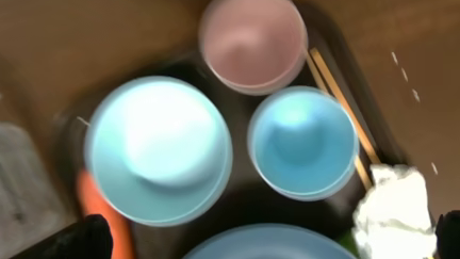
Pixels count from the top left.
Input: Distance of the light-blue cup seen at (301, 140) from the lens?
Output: 11 inches
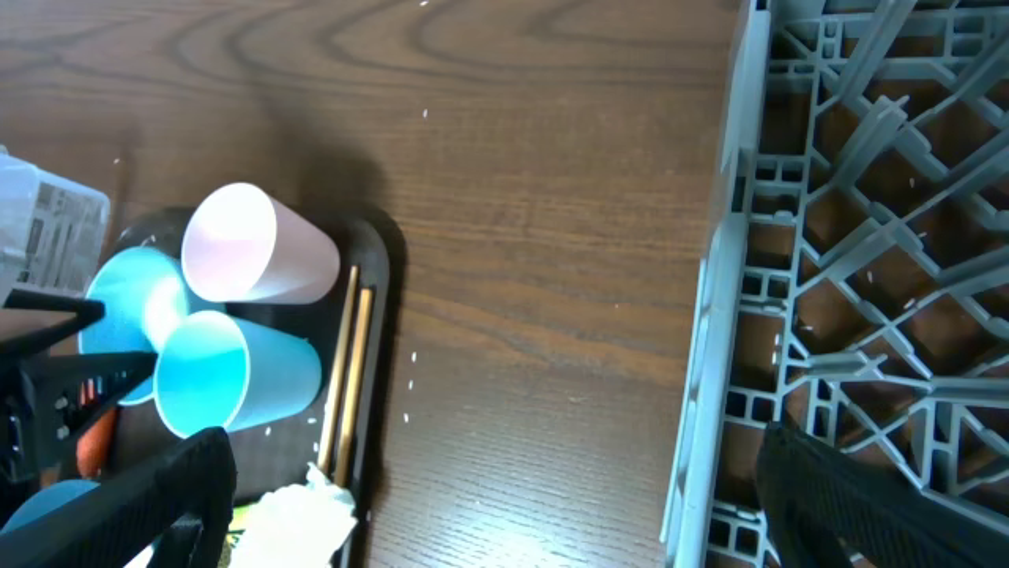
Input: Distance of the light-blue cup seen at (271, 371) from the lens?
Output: 13 inches
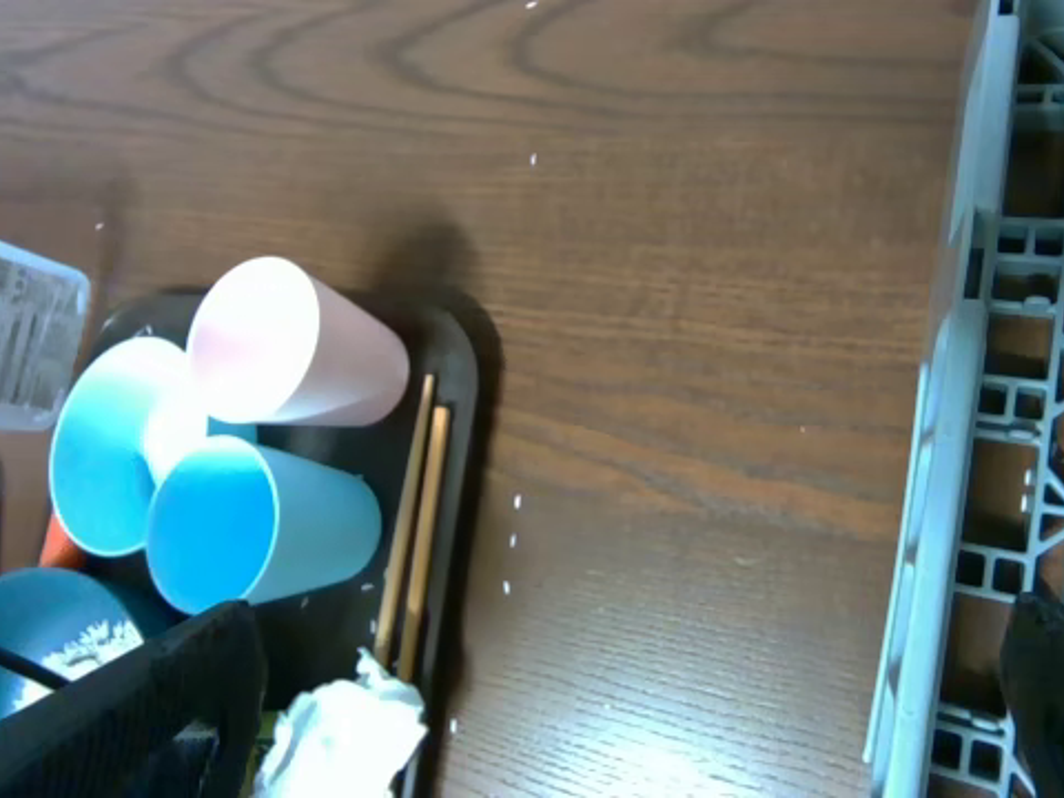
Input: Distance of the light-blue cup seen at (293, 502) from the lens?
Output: 12 inches
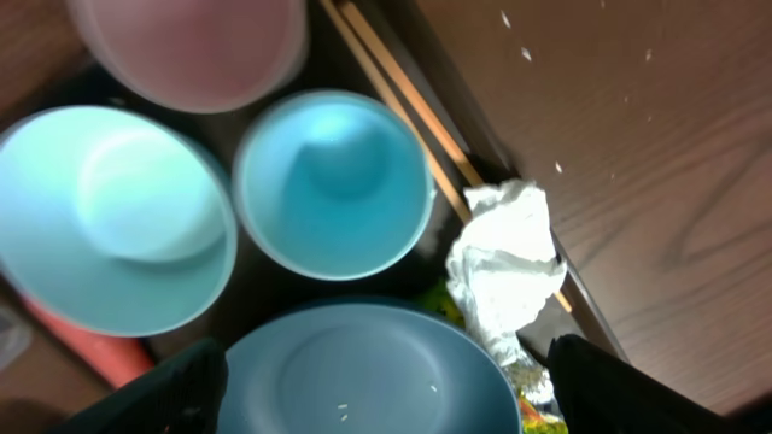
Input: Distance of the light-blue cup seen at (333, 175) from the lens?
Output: 9 inches
